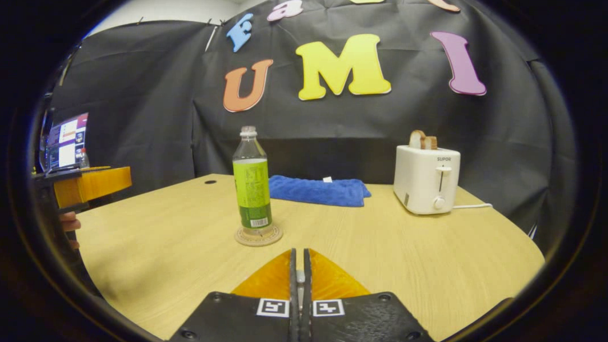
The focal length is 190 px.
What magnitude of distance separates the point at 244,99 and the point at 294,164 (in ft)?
1.626

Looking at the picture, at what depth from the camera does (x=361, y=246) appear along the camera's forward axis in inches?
10.75

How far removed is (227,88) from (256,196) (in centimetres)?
98.5

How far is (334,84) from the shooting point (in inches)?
26.40

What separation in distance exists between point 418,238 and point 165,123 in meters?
1.379

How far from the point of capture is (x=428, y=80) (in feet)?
1.570

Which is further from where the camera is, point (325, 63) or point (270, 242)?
point (325, 63)

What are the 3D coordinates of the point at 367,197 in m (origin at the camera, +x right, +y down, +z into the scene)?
(0.190, 0.085, 0.532)

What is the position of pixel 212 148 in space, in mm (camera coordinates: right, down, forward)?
(-567, -168, 1075)

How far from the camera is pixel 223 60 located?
96.5 cm

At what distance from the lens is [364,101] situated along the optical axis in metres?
0.630

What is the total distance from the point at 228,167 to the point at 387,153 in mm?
835

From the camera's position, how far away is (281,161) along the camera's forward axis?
851 millimetres

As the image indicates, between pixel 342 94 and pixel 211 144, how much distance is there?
0.848 metres

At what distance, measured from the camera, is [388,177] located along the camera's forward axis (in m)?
0.659

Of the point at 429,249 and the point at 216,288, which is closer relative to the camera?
the point at 216,288

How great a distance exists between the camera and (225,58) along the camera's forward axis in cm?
95.7

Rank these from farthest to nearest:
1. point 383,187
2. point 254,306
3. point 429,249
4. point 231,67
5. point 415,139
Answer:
point 231,67, point 383,187, point 415,139, point 429,249, point 254,306

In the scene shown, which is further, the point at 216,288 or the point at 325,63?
the point at 325,63

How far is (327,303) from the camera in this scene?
0.064 meters

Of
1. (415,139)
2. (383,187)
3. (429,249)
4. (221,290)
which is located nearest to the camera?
(221,290)

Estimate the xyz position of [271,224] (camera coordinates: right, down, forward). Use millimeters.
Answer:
(-58, 106, 319)

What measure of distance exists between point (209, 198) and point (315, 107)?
560mm
